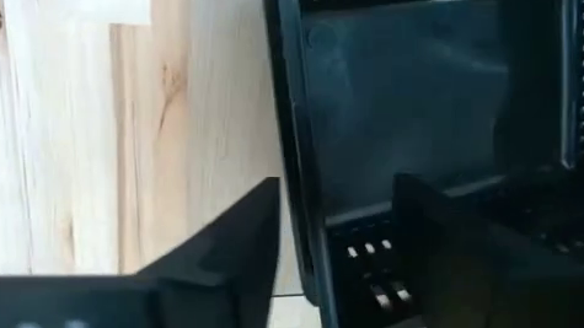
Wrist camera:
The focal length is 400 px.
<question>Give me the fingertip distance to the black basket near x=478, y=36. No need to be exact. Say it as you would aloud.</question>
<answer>one hundred twenty-eight millimetres</answer>
